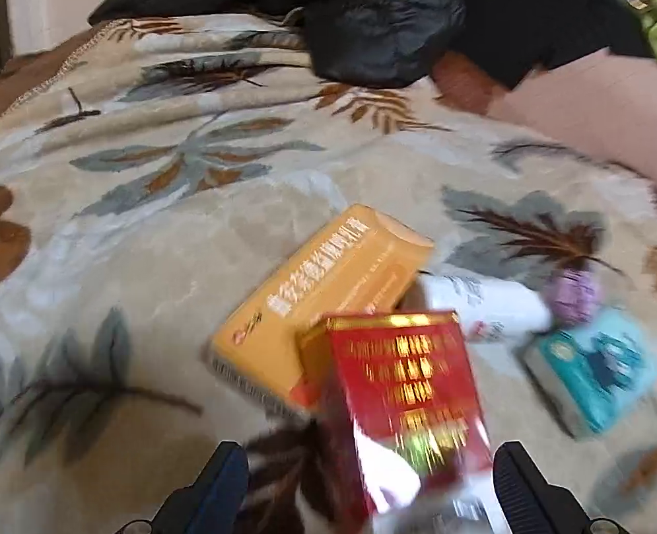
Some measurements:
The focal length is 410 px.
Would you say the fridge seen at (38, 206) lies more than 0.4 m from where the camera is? not in this picture
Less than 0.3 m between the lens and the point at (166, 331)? yes
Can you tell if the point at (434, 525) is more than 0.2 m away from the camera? no
